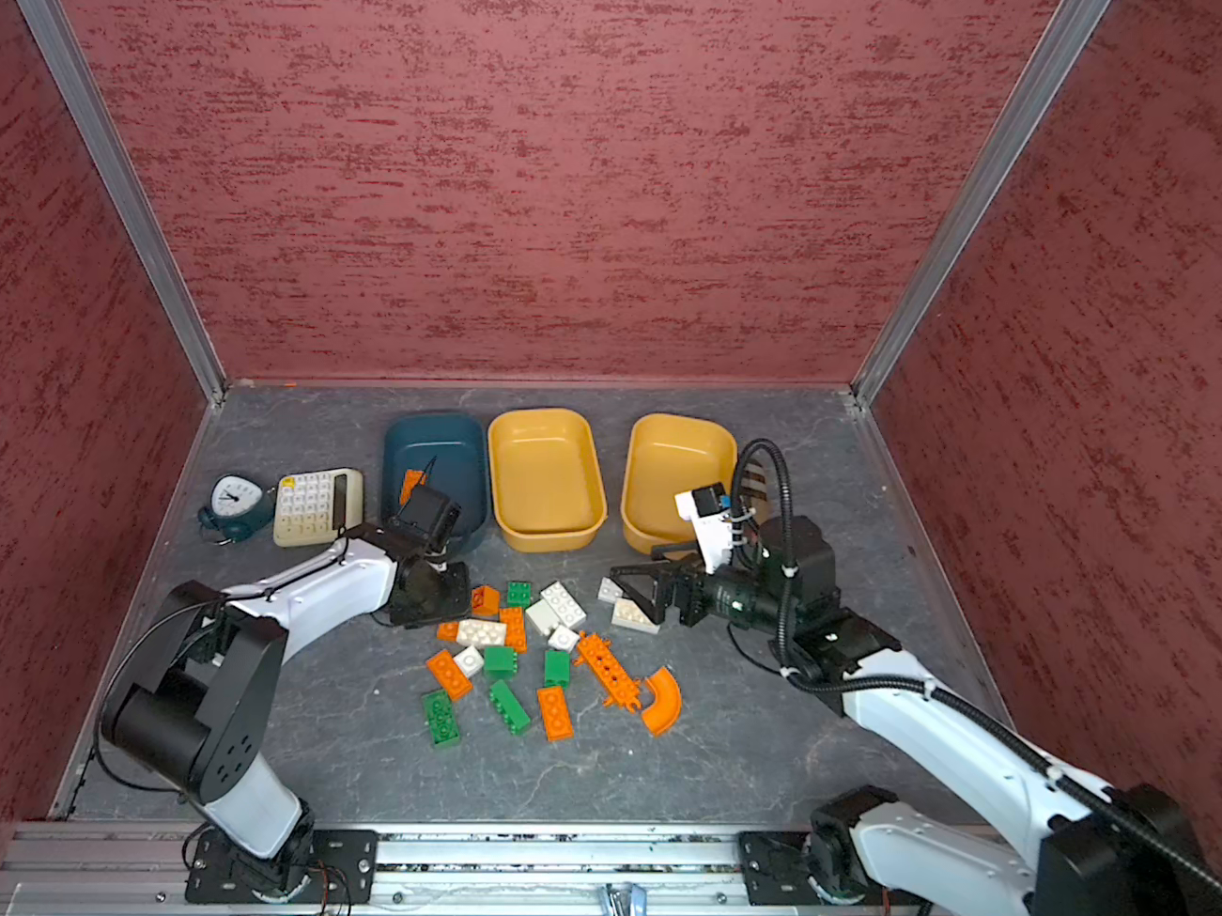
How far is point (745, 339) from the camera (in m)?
1.206
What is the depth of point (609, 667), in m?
0.892
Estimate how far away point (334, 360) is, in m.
1.248
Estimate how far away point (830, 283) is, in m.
1.119
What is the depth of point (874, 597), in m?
0.985
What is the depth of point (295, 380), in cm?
126.4
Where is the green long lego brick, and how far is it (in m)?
(510, 707), 0.850 m
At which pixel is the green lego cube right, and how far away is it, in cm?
(556, 666), 87.4 cm
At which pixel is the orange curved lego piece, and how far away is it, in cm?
(663, 713), 86.1 cm
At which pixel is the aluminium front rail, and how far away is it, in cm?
(72, 864), 76.0 cm
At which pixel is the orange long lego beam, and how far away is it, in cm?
(595, 655), 90.4 cm
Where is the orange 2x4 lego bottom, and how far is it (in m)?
(556, 722), 0.852 m
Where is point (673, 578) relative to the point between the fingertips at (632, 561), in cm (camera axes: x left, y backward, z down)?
-2.7, 9.2, 0.3
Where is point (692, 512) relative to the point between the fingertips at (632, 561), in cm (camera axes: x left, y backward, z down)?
-5.3, 7.1, -6.5
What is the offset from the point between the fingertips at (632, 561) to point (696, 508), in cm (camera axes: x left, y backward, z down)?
-5.6, 7.4, -6.9
